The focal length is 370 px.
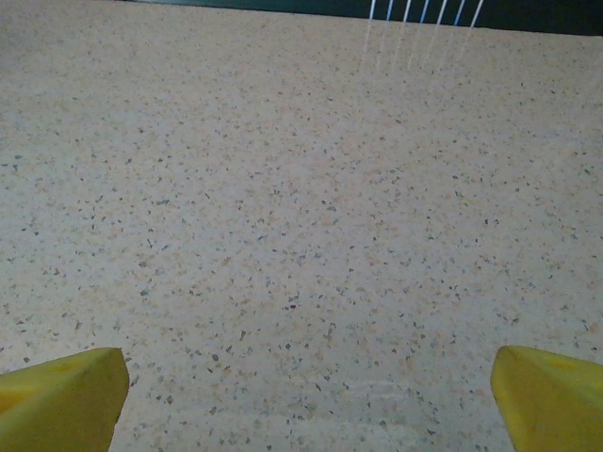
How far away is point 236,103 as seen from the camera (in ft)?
0.951

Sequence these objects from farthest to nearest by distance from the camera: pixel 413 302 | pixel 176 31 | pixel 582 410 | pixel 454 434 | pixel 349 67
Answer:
pixel 176 31, pixel 349 67, pixel 413 302, pixel 454 434, pixel 582 410

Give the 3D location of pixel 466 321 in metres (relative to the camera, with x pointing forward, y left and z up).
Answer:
(0.183, -0.082, -0.046)

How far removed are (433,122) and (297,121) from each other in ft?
0.352

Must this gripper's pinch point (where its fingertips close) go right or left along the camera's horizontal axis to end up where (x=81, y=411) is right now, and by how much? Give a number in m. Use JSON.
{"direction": "left", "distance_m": 0.048}

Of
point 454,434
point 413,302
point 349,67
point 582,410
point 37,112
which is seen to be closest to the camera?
point 582,410

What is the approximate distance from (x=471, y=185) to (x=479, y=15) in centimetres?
26.5

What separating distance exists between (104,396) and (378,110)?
27.0cm

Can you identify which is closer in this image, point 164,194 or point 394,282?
point 394,282

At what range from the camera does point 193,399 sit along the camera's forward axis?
154mm

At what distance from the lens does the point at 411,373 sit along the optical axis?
0.166 m

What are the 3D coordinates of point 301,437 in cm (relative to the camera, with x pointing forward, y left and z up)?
(14.7, 0.0, -8.4)

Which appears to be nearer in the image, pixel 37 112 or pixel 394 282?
pixel 394 282

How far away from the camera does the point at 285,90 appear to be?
11.99 inches

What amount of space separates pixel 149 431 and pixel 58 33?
1.230ft

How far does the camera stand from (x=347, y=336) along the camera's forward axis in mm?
175

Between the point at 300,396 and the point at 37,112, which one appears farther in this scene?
the point at 37,112

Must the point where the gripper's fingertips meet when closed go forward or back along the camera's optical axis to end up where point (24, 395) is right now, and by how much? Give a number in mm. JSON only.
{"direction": "back", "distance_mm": 24}

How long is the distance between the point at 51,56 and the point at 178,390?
1.061 feet

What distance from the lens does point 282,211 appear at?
222 mm

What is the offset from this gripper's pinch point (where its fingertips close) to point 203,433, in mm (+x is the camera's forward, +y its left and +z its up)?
(53, 41, -47)

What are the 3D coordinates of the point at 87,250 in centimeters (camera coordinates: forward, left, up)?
(19.7, 11.6, -1.1)

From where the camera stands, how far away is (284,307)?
183mm

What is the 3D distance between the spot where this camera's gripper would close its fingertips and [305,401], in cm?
7.4

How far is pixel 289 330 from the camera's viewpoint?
0.576ft

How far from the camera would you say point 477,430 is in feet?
0.499

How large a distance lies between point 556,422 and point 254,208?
0.178 m
